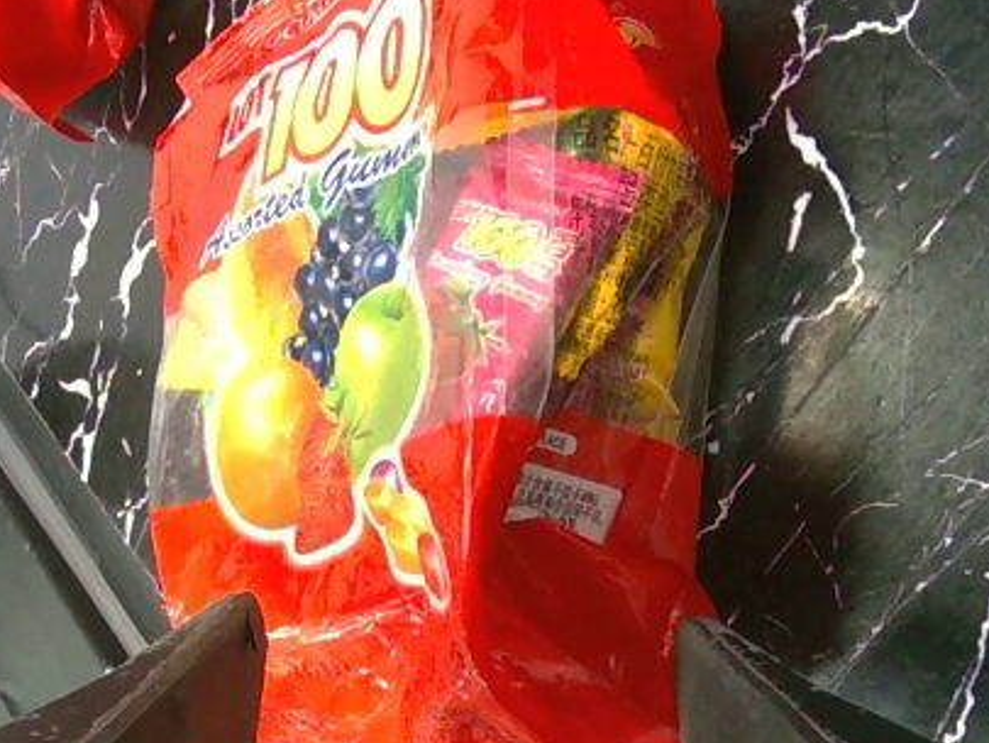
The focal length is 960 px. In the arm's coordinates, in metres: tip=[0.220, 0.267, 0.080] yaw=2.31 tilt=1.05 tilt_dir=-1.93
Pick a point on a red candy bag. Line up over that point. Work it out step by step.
Red candy bag: at (445, 164)
Spot straight below the gripper: (457, 631)
Error right in the picture ≈ -0.004 m
Error up in the picture ≈ 0.076 m
Picture right, in the arm's axes = (cos(yaw), sin(yaw)) = (cos(2.31), sin(2.31)) = (-0.674, 0.739)
Picture up, in the arm's axes = (-sin(yaw), cos(yaw)) = (-0.739, -0.674)
Move = error right * picture right + error up * picture up = -0.004 * (-0.674, 0.739) + 0.076 * (-0.739, -0.674) = (-0.053, -0.054) m
New position = tip + move = (0.220, 0.267) + (-0.053, -0.054) = (0.167, 0.213) m
Distance to move = sqrt((-0.053)^2 + (-0.054)^2) = 0.076 m
Already lined up (within 0.02 m)? 0.076 >= 0.02, so no
